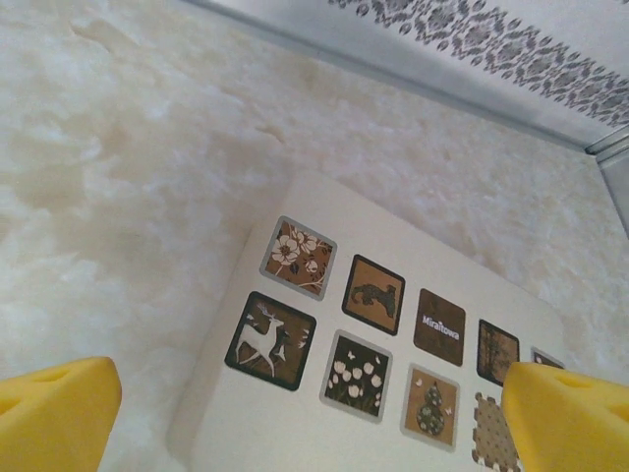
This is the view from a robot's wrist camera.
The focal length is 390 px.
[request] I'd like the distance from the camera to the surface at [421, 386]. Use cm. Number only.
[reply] 21.9
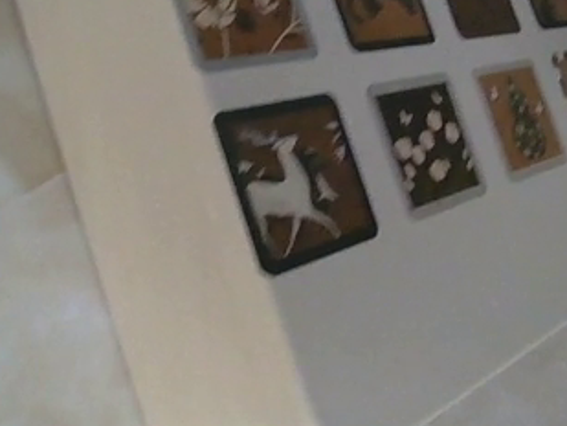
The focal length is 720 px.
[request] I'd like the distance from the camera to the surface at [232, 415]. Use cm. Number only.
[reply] 18.4
